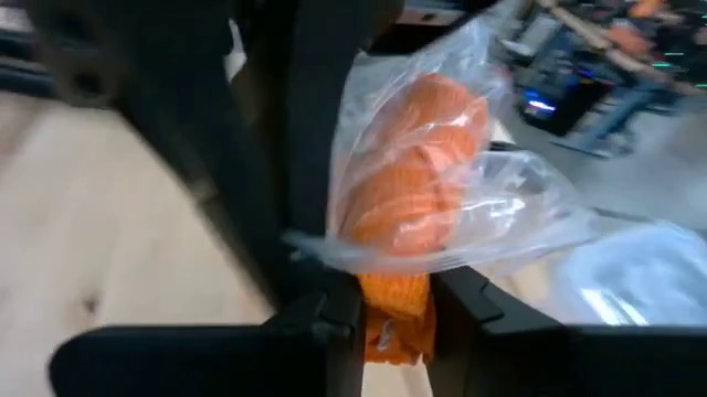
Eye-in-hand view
Operator: Please tell me the depth of the orange bandage at <425, 165> as seen from the camera.
Robot: 8.9 cm
Operator: How much distance separates the camera from the point at <429, 260>?
Robot: 8.4 cm
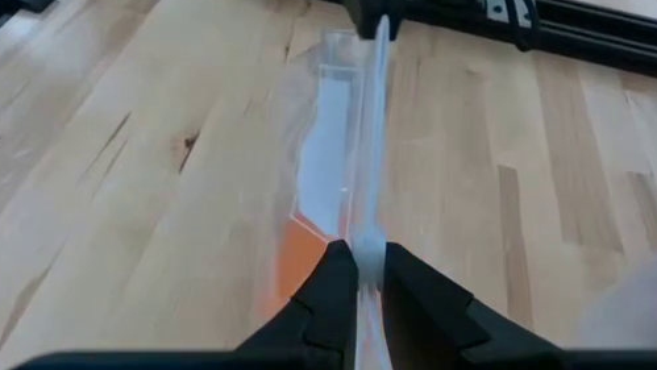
Operator: Please tell me the depth of the point at <291, 257> as seen from the camera.
Robot: 25.6 cm
Operator: How much distance separates the camera from the point at <215, 258>?
Robot: 25.1 cm
